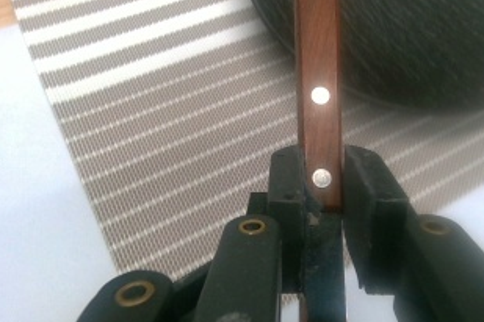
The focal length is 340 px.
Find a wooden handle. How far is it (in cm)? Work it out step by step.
Location: (317, 0)
Endpoints: (298, 97), (337, 96)
Apparent size = √((337 - 298)² + (97 - 96)²) = 39 px
Real size ≈ 1.1 cm
Depth = focal length · real size / apparent size = 340 · 1.1 / 39 = 9.6 cm
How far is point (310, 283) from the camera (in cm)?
9.1
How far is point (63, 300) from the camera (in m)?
0.15
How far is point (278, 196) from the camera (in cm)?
7.8
